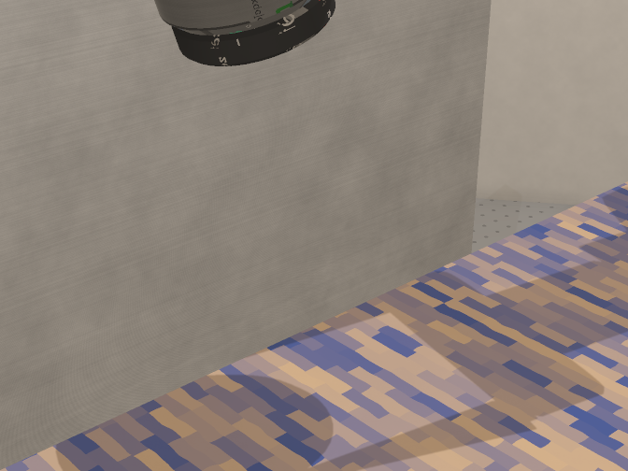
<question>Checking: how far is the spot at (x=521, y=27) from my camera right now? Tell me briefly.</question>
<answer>2.79 m.</answer>
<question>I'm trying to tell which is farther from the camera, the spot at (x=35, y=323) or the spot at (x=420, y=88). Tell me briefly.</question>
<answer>I think the spot at (x=420, y=88).</answer>
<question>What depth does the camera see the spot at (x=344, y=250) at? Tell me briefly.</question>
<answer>Approximately 1.27 m.</answer>
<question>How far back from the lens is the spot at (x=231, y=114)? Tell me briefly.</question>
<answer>Approximately 1.10 m.</answer>
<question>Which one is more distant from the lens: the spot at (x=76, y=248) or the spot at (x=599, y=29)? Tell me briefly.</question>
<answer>The spot at (x=599, y=29) is the more distant one.</answer>
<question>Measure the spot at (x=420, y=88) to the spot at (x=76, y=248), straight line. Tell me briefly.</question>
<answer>roughly 0.43 m</answer>
